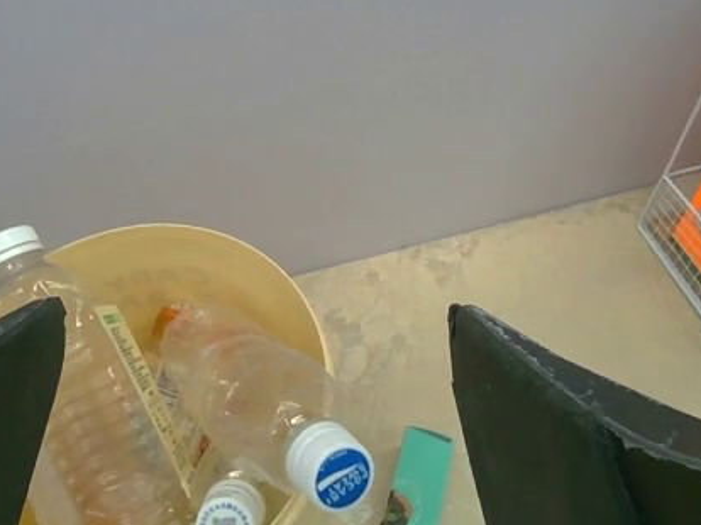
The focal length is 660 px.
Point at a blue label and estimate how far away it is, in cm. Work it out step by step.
Location: (341, 486)
Edge pixels: (342, 449), (342, 508)
Span in pixels = 508 - 449 = 59 px
Actual span: about 2.4 cm
Depth = focal length * actual span / span in pixels = 660 * 2.4 / 59 = 26.8 cm
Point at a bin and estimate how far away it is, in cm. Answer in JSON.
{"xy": [137, 268], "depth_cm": 47.7}
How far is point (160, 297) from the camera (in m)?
0.502
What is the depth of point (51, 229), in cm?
58.3
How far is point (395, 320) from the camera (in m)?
0.668
